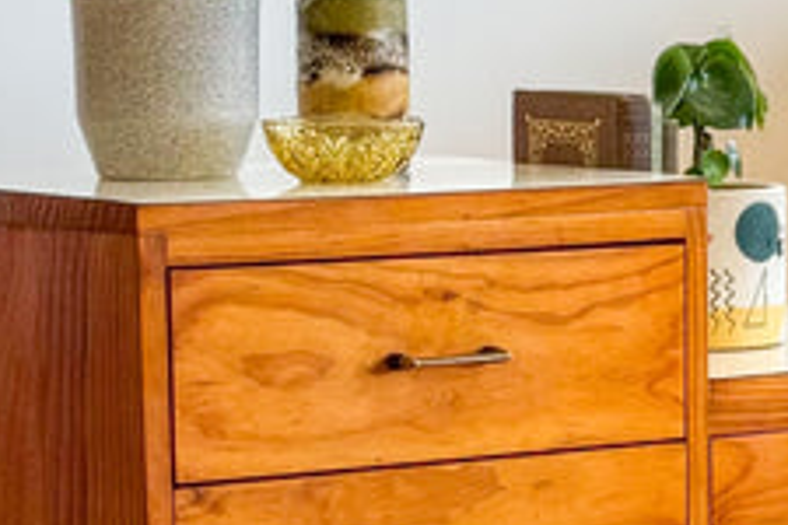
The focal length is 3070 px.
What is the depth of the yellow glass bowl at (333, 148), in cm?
193.6
